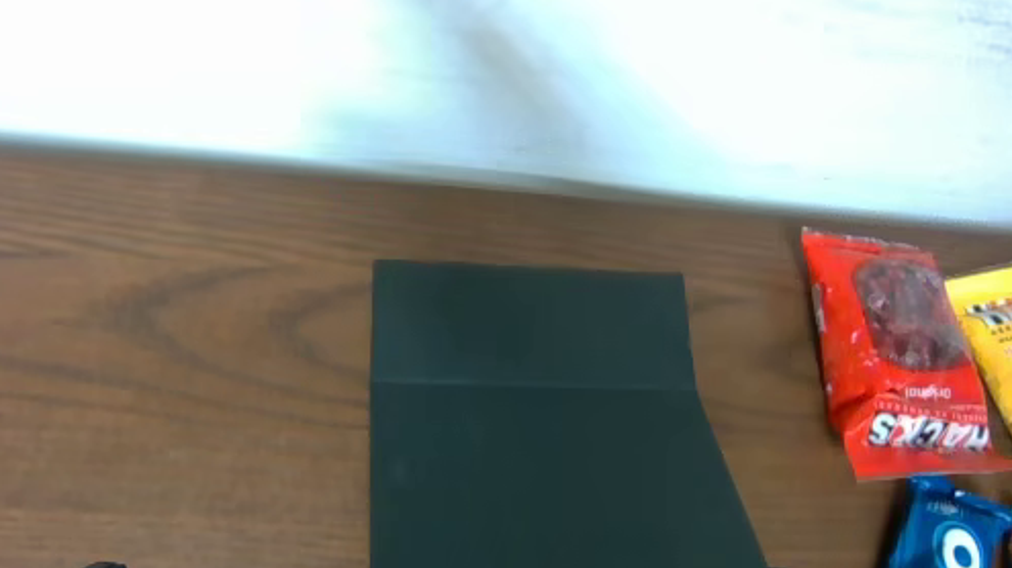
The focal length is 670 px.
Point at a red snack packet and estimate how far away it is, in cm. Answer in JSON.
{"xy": [906, 397], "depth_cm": 39.4}
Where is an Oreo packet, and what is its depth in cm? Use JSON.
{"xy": [955, 522], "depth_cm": 37.7}
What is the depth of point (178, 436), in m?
0.365
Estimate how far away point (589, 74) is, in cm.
36.6
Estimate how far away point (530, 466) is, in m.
0.359
